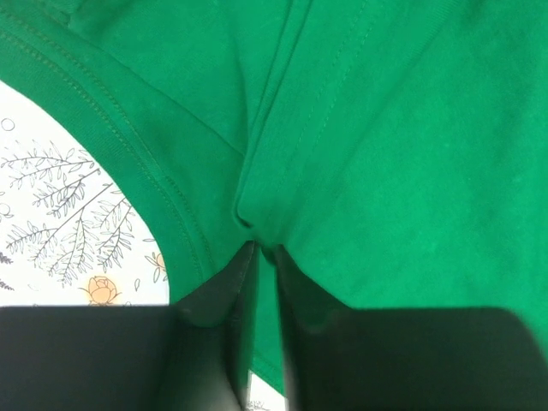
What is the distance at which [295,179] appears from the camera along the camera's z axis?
15.3 centimetres

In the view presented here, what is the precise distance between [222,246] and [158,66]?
89 millimetres

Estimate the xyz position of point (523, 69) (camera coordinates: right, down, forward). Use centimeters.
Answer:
(10.2, -5.5, 13.2)

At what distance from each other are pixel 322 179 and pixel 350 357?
0.411ft

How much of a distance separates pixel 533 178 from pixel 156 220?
0.178 metres

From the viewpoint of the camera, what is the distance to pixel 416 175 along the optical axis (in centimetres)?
15.6

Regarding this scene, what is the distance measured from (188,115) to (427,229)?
12.7cm

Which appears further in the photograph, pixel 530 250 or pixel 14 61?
pixel 530 250

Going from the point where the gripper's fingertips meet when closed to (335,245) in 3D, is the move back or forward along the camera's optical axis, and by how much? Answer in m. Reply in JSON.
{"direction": "forward", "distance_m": 0.021}

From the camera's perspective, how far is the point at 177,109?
0.150m

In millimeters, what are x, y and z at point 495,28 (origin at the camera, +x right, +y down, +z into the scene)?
(89, -70, 130)

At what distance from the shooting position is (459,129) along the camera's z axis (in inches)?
5.76

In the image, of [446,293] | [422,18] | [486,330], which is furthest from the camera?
[446,293]

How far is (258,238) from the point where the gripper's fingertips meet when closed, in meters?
0.016

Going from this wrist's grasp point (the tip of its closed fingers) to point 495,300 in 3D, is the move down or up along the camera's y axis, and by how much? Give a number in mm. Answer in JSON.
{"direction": "down", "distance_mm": 31}

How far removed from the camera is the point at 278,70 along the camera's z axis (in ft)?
0.440

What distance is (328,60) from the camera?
132mm

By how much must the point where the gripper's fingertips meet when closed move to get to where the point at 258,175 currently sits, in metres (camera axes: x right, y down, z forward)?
(-0.003, -0.033, 0.001)

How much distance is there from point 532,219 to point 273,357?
0.155m

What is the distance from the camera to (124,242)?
0.177 metres

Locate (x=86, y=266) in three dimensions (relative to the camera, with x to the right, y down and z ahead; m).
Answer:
(-0.100, 0.032, 0.184)

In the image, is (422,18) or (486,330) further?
(422,18)

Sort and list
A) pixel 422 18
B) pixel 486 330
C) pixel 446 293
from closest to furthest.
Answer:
pixel 486 330 < pixel 422 18 < pixel 446 293

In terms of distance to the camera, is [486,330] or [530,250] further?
[530,250]

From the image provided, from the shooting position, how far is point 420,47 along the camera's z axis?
13.4cm

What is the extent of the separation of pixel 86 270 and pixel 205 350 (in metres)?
0.165

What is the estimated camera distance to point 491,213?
0.159 meters
